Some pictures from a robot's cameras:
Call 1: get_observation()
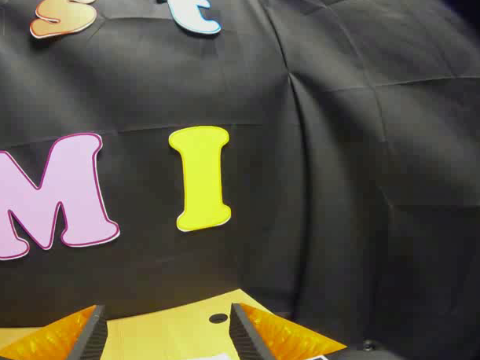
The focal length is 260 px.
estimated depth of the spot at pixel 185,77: 62.9cm
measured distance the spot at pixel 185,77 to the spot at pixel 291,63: 44.3cm
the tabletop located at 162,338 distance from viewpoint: 53.1cm
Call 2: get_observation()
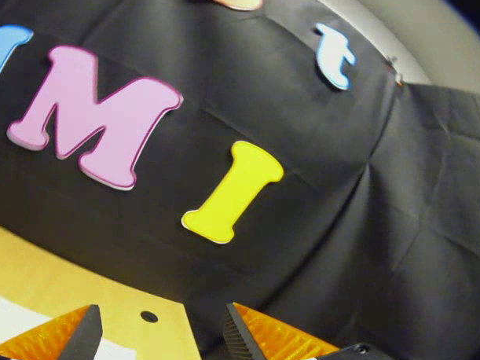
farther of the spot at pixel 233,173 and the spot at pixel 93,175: the spot at pixel 233,173
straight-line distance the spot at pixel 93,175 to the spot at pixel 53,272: 33.4cm
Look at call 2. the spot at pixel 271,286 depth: 82.0cm
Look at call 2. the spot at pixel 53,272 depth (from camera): 49.7cm
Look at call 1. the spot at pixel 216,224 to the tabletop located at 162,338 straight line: 40.7cm
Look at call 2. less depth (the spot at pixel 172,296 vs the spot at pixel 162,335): the spot at pixel 162,335
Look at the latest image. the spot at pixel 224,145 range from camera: 63.0cm
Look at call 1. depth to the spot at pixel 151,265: 64.0cm
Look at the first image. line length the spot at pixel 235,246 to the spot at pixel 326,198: 35.3cm
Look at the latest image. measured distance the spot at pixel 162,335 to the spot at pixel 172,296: 23.2cm
